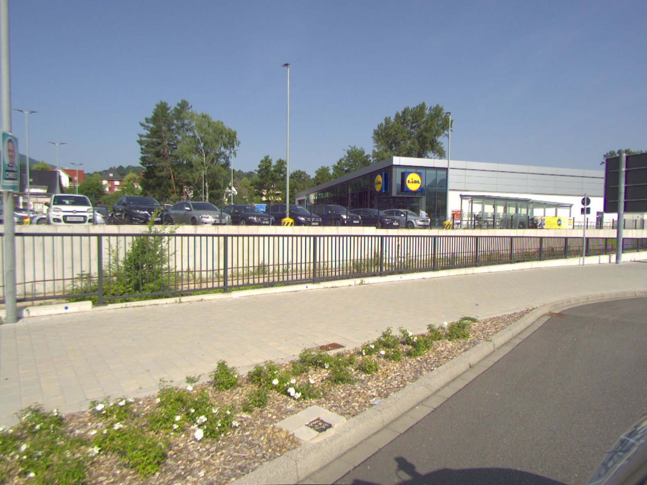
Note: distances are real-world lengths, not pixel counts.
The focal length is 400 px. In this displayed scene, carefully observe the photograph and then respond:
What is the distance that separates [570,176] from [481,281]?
4409 cm

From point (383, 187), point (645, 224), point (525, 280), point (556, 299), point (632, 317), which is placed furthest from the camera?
point (645, 224)

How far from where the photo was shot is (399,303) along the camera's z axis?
8.34 metres

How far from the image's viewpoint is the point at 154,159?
72466 millimetres

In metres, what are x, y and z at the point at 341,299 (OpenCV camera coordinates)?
(0.39, 1.17, 8.59)

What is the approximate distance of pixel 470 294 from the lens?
9.70m

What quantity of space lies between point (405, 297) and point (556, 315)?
9.66ft

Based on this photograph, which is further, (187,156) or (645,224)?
(187,156)

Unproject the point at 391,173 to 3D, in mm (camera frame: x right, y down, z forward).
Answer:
(6828, -6736, 40764)

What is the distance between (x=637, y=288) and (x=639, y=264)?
10.2m

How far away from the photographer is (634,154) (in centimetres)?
2118

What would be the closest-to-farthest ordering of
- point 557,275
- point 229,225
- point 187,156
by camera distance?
point 557,275 < point 229,225 < point 187,156

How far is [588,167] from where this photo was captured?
48246 millimetres

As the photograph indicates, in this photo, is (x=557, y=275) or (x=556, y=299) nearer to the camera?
(x=556, y=299)

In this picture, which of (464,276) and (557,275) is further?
(557,275)

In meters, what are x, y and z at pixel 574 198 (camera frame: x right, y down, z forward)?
(29.60, -5.00, 48.41)

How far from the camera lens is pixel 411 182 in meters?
40.5

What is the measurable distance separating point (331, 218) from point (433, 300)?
520 inches

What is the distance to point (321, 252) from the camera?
2109cm

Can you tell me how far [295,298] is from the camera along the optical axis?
8572mm

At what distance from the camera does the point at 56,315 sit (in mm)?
6452

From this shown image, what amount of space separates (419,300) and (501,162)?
134ft

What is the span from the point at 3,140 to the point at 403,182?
3772 cm
